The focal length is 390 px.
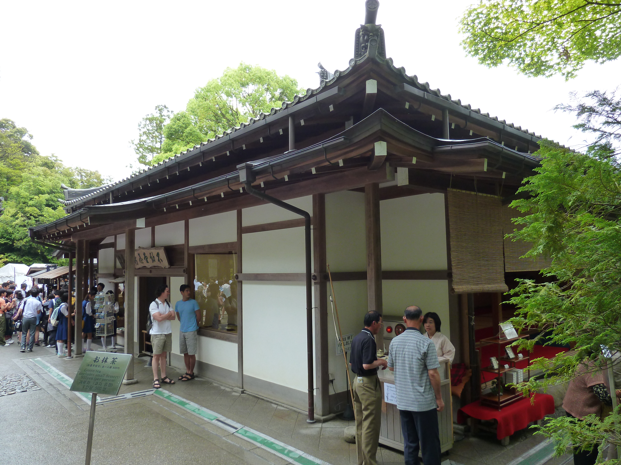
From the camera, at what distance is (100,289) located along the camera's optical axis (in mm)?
12336

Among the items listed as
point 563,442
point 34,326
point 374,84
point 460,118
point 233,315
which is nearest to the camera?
point 563,442

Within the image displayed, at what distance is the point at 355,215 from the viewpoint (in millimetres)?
6035

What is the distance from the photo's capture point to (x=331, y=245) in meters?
5.66

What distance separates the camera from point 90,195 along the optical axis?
10.2 meters

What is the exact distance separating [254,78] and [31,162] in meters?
28.5

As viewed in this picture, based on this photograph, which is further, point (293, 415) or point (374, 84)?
point (293, 415)

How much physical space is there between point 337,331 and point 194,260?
403 centimetres

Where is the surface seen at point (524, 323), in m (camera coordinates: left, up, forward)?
(-1.41, -0.60, 2.55)

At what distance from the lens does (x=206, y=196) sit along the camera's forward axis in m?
5.76

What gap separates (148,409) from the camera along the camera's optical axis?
6141mm

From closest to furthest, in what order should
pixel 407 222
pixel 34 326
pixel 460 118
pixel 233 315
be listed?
pixel 460 118, pixel 407 222, pixel 233 315, pixel 34 326

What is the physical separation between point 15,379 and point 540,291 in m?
10.1

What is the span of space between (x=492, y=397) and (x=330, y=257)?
283 centimetres

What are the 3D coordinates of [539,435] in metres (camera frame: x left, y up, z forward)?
(-2.98, -2.65, 5.04)

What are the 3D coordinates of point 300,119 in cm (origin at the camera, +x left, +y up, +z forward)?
(13, 142, 484)

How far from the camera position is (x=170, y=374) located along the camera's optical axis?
321 inches

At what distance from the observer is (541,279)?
9570 millimetres

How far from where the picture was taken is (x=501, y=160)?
3.85 meters

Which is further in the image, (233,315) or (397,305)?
(233,315)

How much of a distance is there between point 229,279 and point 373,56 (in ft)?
17.4

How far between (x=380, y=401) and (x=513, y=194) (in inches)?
140

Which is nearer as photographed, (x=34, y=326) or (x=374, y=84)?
(x=374, y=84)
